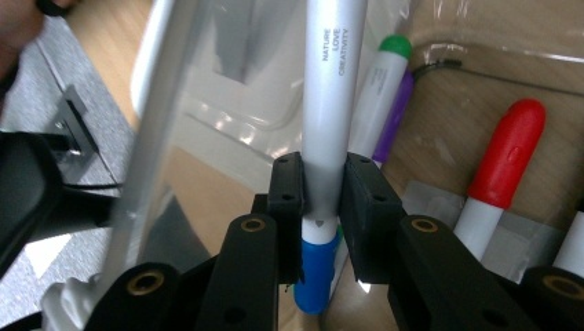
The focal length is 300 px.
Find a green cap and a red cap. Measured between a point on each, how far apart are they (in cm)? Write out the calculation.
Green cap: pixel (395, 46), depth ~ 13.1 cm
Red cap: pixel (506, 159), depth ~ 12.8 cm
Difference across the image ~ 6.8 cm
Depth difference = 13.1 - 12.8 = 0.3 cm
Straight-line distance = sqrt(difference across the image**2 + depth difference**2) = sqrt(6.8**2 + 0.3**2) = 6.8 cm
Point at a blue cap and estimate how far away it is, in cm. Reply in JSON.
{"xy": [316, 276], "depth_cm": 12.0}
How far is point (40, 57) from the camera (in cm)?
132.4
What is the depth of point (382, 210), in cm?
7.5
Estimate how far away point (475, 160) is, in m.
0.147
